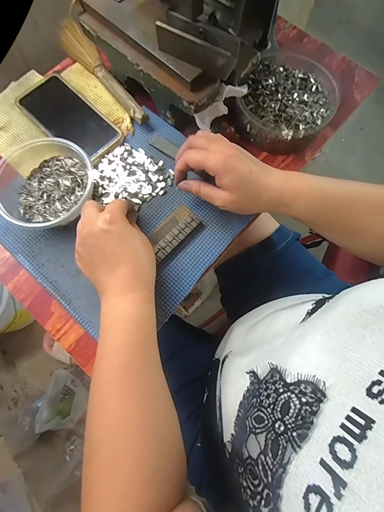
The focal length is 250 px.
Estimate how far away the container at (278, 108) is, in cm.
35.8
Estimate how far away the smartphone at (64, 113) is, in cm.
35.6
